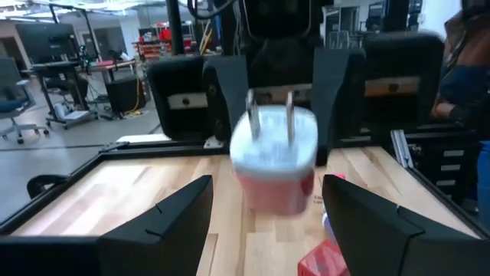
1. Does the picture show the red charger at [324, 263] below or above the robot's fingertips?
In the picture, the red charger at [324, 263] is below the robot's fingertips.
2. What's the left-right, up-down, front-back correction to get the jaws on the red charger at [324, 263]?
Move 79mm to the right, 176mm down and 124mm forward.
